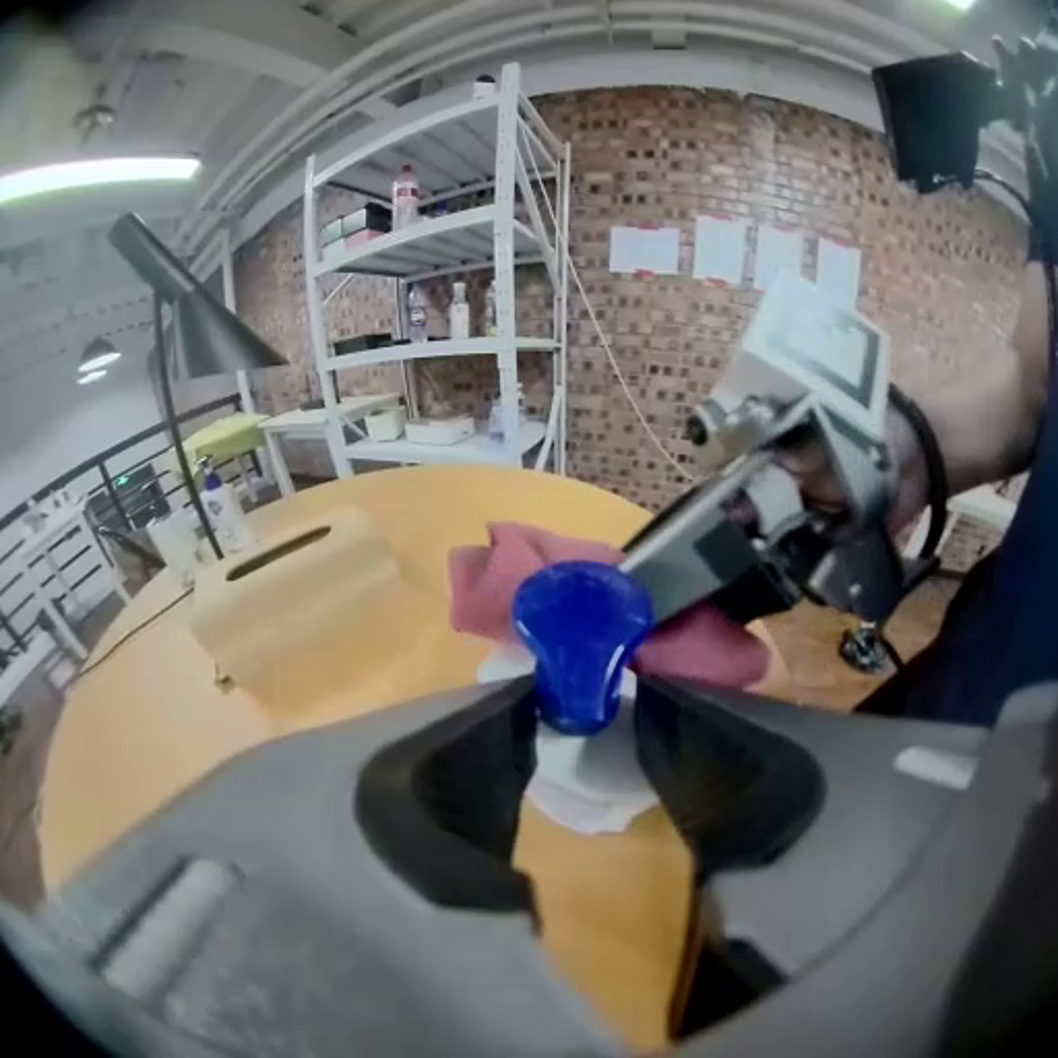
Teleop here, how wide is the dispenser so I can set the jaws (mm)?

41 millimeters.

Tell me the distance from the viewpoint to the dispenser. I need it in mm.

97 millimeters.

